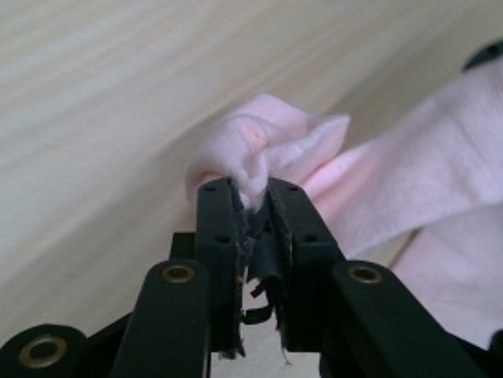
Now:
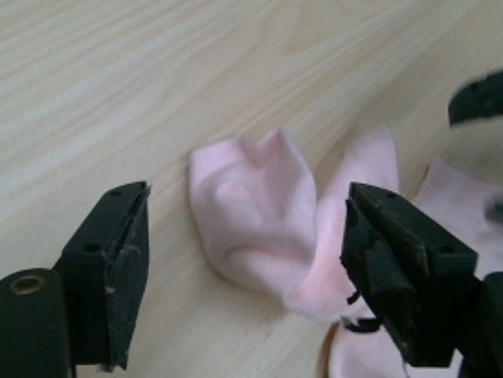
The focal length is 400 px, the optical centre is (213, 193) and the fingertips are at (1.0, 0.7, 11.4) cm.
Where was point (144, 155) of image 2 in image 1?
[173, 96]
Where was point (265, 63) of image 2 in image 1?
[303, 8]
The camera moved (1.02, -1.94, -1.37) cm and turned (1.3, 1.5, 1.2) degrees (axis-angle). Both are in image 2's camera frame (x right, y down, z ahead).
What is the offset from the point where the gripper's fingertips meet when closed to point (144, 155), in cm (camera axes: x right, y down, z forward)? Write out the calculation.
Match in image 1: (173, 96)
Lens distortion: small
Without the rotation = (173, 96) rotated by (-1.3, -1.5, -1.2) degrees = (161, 106)
Parallax in y = 106 − 155 = -49 px
Pixels from centre = 106 − 193 = -87 px
Depth = (focal length × move down − pixels from centre × move ahead) ÷ parallax = (400 × (-1.94) − (-87) × (-1.37)) ÷ (-49) = (-776 − 119.19) ÷ (-49) = -895.19 ÷ (-49) = 18.3 cm
Right of the camera = (x − centre x) × depth ÷ focal length = (144 − 213) × 18.3 ÷ 400 = -3.2 cm
Down from the camera = (y − centre y) × depth ÷ focal length = (155 − 193) × 18.3 ÷ 400 = -1.7 cm
From the fingertips = (right, down, depth) − fingertips = (-3.2, -1.7, 18.3) − (1.0, 0.7, 11.4) = (-4.2, -2.4, 6.9) cm
Between the fingers? no
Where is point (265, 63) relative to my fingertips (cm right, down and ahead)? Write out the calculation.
Match in image 1: (303, 8)
Lens distortion: small
Without the rotation = (303, 8) rotated by (-1.3, -1.5, -1.2) degrees = (287, 18)
Parallax in y = 18 − 63 = -45 px
Pixels from centre = 18 − 193 = -175 px
Depth = (focal length × move down − pixels from centre × move ahead) ÷ parallax = (400 × (-1.94) − (-175) × (-1.37)) ÷ (-45) = (-776 − 239.75) ÷ (-45) = -1015.75 ÷ (-45) = 22.6 cm
Right of the camera = (x − centre x) × depth ÷ focal length = (265 − 213) × 22.6 ÷ 400 = 2.9 cm
Down from the camera = (y − centre y) × depth ÷ focal length = (63 − 193) × 22.6 ÷ 400 = -7.3 cm
From the fingertips = (right, down, depth) − fingertips = (2.9, -7.3, 22.6) − (1.0, 0.7, 11.4) = (1.9, -8.0, 11.2) cm
Between the fingers? no
